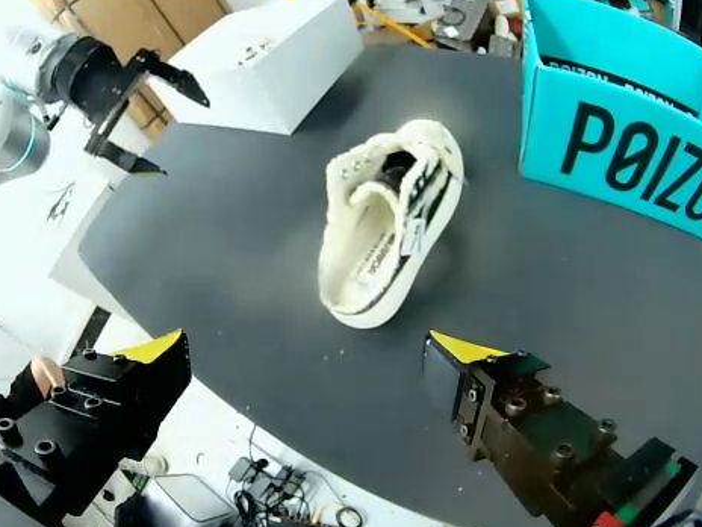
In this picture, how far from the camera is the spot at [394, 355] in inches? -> ~11.7 in.
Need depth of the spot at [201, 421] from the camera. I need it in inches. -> ~40.8 in.
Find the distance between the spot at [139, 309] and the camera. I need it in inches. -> ~15.7 in.
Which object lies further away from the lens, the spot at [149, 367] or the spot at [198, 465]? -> The spot at [198, 465].
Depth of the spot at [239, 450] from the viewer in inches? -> ~34.3 in.
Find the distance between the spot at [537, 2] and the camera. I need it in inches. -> ~12.3 in.
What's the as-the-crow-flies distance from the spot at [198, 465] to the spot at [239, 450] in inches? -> ~11.4 in.
